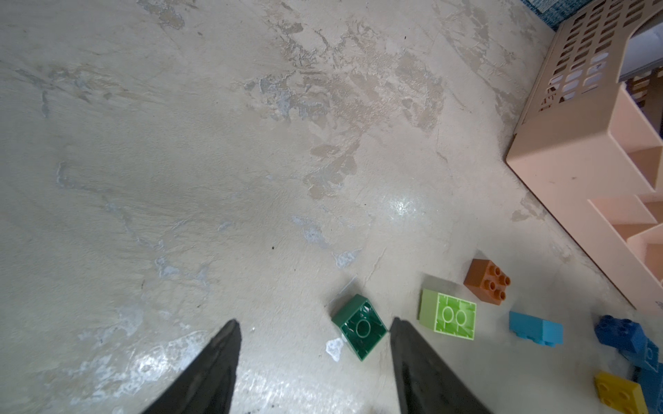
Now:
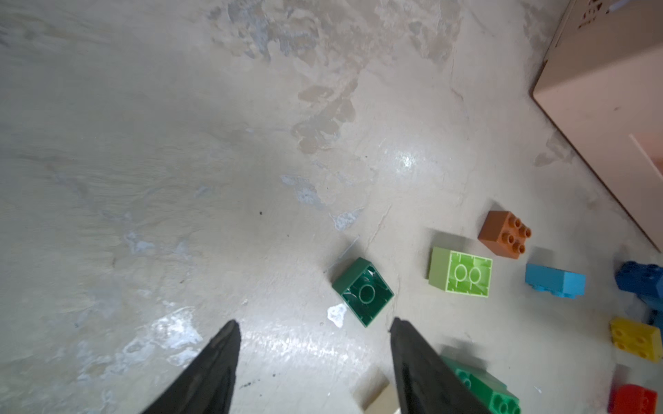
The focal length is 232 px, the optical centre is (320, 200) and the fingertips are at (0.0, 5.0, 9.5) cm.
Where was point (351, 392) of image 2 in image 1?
out of view
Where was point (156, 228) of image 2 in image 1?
[183, 256]
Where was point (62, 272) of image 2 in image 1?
[98, 290]
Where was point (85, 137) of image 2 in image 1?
[136, 175]
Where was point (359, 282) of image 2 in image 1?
[356, 317]
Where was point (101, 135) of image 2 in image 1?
[149, 174]
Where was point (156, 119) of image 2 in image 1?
[195, 163]
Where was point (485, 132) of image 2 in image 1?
[467, 190]
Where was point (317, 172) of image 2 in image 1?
[323, 215]
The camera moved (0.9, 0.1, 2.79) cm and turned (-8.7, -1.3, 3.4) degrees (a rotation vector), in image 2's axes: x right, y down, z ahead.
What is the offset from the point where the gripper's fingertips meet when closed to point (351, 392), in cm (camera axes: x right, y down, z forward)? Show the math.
Match in image 1: out of view, so can't triangulate
Estimated depth ≈ 17.9 cm
Right of the camera ≈ 2.3 cm
Down from the camera ≈ 13.9 cm
From the fingertips = (right, down, depth) - fingertips = (2.3, 13.9, 17.9) - (0.0, 5.0, 9.5) = (2.3, 8.9, 8.4) cm
Would the fingertips close on that exact spot? no
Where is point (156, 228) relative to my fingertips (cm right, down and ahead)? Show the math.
Match in image 1: (183, 256)
Lens distortion: small
Without the rotation = (183, 256) rotated by (8.7, 1.3, -3.4) degrees = (196, 227)
Parallax in x = 196 - 156 = 40 px
Pixels from centre = 196 - 320 = -124 px
Depth = (focal length × move right - pixels from centre × move ahead) / parallax = (232 × 0.9 - (-124) × 2.79) / 40 = (208.8 - (-345.96)) / 40 = 554.76 / 40 = 13.9 cm
Right of the camera = (x - centre x) × depth / focal length = (156 - 320) × 13.9 / 232 = -9.8 cm
Down from the camera = (y - centre y) × depth / focal length = (228 - 200) × 13.9 / 232 = 1.7 cm
From the fingertips = (right, down, depth) - fingertips = (-9.8, 1.7, 13.9) - (0.0, 5.0, 9.5) = (-9.8, -3.3, 4.4) cm
Would the fingertips close on that exact spot? no
